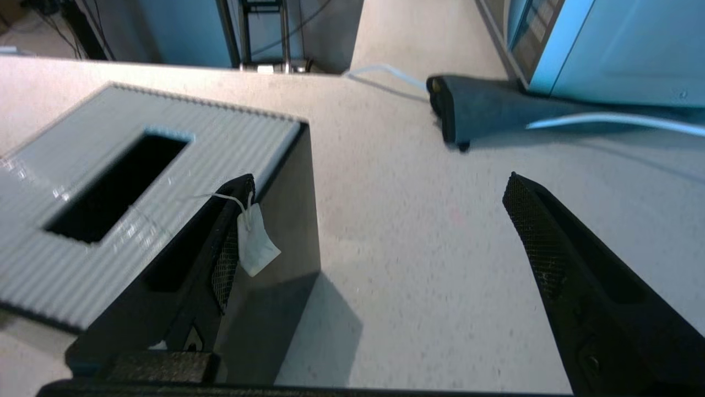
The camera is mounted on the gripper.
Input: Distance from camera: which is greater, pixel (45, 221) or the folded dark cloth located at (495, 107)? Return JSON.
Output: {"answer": "folded dark cloth located at (495, 107)"}
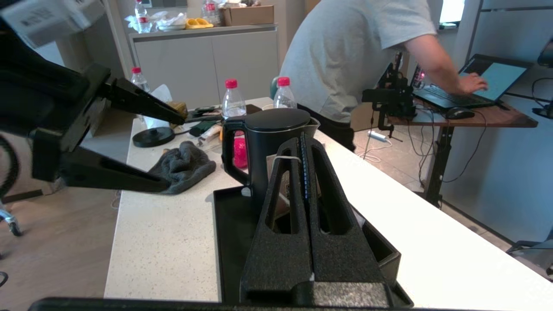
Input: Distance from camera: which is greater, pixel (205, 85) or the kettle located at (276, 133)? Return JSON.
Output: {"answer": "pixel (205, 85)"}
